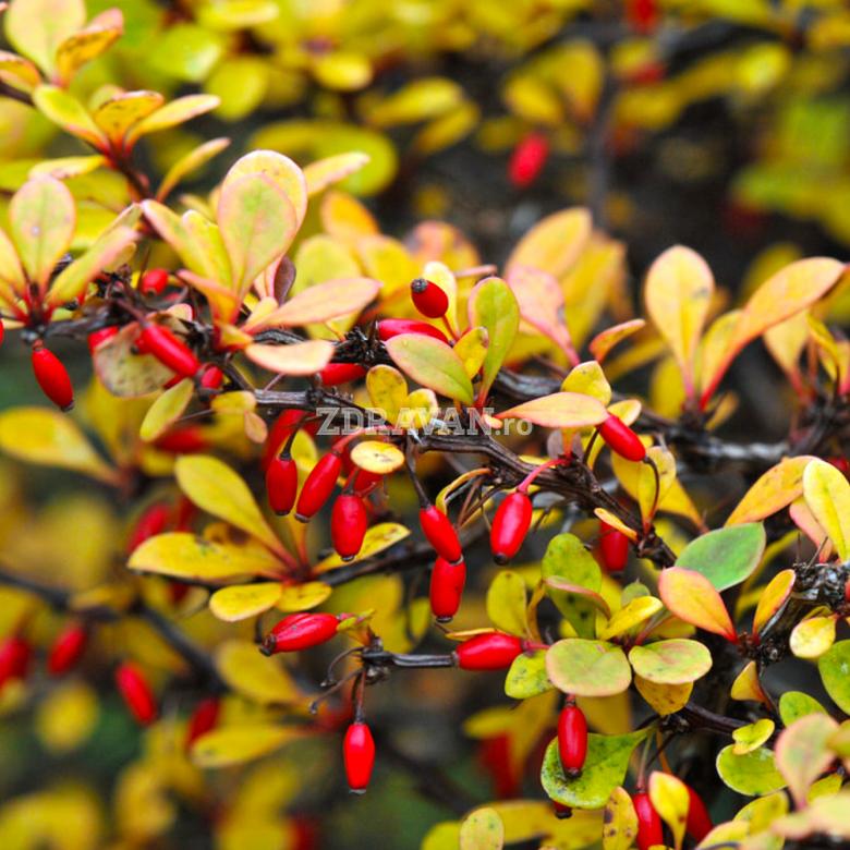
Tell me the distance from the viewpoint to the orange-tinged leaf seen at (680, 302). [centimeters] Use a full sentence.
The range from the camera to the orange-tinged leaf seen at (680, 302) is 23.9 centimeters.
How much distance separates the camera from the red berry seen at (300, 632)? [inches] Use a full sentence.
The distance from the camera to the red berry seen at (300, 632) is 7.9 inches.
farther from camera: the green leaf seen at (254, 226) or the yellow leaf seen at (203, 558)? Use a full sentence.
Of the pair the green leaf seen at (254, 226) and the yellow leaf seen at (203, 558), the one farther out is the yellow leaf.
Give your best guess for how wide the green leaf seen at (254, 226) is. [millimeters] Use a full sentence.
The estimated width of the green leaf seen at (254, 226) is 9 millimeters.
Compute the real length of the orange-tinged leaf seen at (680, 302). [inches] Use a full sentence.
The length of the orange-tinged leaf seen at (680, 302) is about 0.8 inches.
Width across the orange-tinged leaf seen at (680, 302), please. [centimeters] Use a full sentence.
The span of the orange-tinged leaf seen at (680, 302) from edge to edge is 0.9 centimeters.
